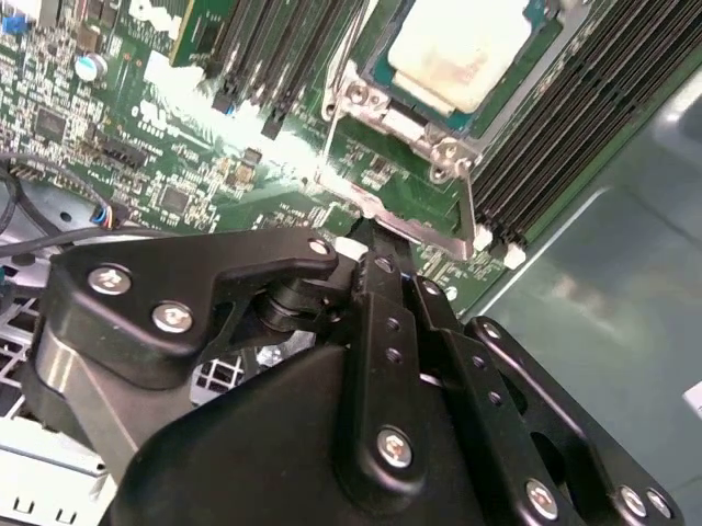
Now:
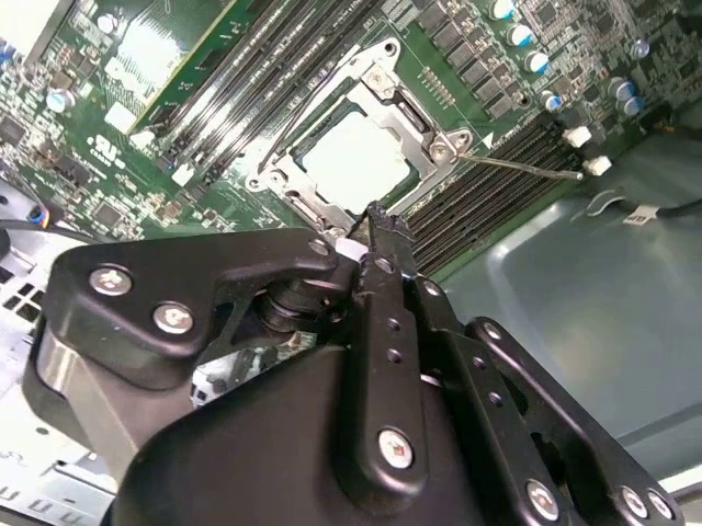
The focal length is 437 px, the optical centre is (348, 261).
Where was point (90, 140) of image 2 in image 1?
[135, 111]
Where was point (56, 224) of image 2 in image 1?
[122, 223]
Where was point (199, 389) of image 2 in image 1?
hidden
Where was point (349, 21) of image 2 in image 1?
out of view
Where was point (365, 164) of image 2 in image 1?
[470, 38]
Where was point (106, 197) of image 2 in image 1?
[168, 178]
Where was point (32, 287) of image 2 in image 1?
hidden
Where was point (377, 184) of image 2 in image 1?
[490, 62]
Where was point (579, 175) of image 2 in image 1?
out of view
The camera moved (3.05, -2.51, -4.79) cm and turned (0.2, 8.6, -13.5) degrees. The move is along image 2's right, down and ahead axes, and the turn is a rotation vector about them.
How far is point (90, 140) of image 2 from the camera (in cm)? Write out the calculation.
In image 1: (135, 111)
Lens distortion: small
With the camera's turn undone = (135, 111) rotated by (-0.2, -8.6, 13.5) degrees = (94, 43)
Shift in y = 43 - 140 = -97 px
Pixels from centre = 43 - 261 = -218 px
Depth = (focal length · move down - pixels from centre · move ahead) / shift = (437 · (-2.51) - (-218) · (-4.79)) / (-97) = (-1096.87 - 1044.22) / (-97) = -2141.09 / (-97) = 22.1 cm
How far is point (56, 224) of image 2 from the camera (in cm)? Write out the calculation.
In image 1: (122, 223)
Lens distortion: small
With the camera's turn undone = (122, 223) rotated by (-0.2, -8.6, 13.5) degrees = (49, 156)
Shift in y = 156 - 224 = -68 px
Pixels from centre = 156 - 261 = -105 px
Depth = (focal length · move down - pixels from centre · move ahead) / shift = (437 · (-2.51) - (-105) · (-4.79)) / (-68) = (-1096.87 - 502.95) / (-68) = -1599.82 / (-68) = 23.5 cm
